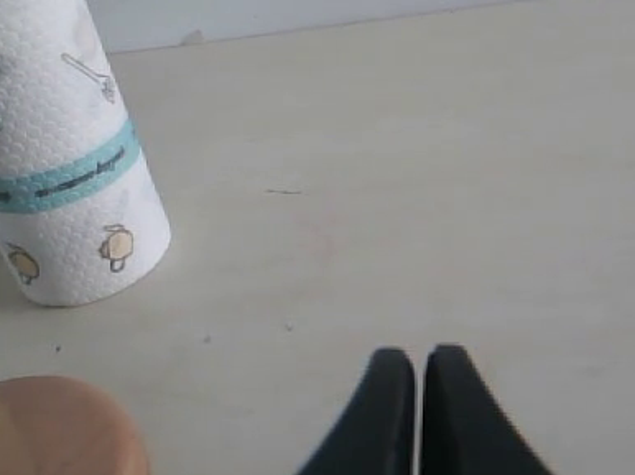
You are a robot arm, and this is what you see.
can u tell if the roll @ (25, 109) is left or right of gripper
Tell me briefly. Confirmed: left.
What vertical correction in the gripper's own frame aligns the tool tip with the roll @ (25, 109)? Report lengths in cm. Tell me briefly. Go 2.3 cm down.
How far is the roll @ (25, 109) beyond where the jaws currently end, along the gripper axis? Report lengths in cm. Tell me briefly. Close to 26.0 cm.
